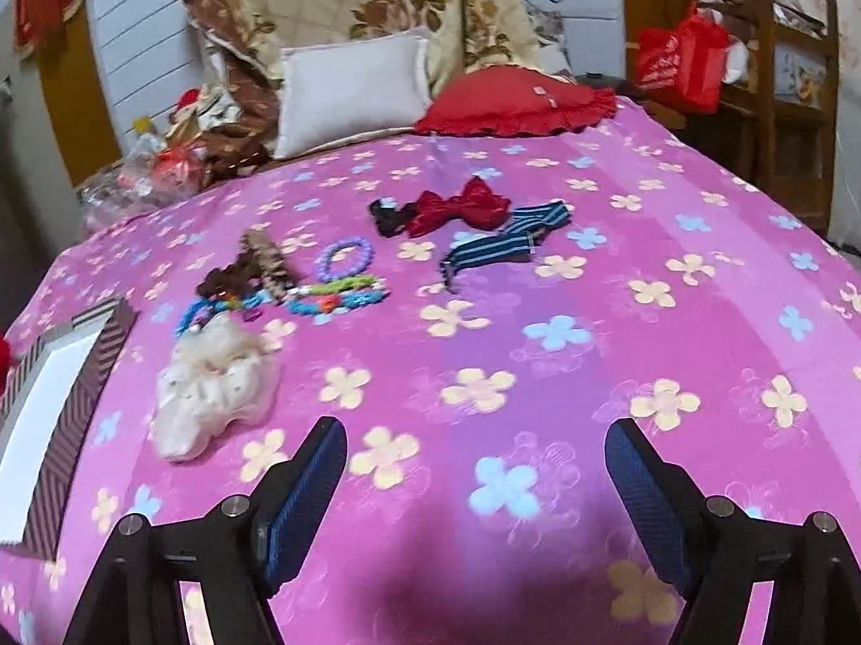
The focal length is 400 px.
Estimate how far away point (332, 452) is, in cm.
9.8
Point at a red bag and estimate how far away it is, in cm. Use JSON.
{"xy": [679, 66], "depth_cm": 83.2}
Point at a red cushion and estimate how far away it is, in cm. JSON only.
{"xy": [505, 101], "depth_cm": 65.7}
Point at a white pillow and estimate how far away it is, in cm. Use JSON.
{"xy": [358, 90], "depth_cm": 85.6}
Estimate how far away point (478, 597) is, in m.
0.15
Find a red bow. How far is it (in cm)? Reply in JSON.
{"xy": [484, 210], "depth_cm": 40.0}
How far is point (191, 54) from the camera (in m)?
0.82
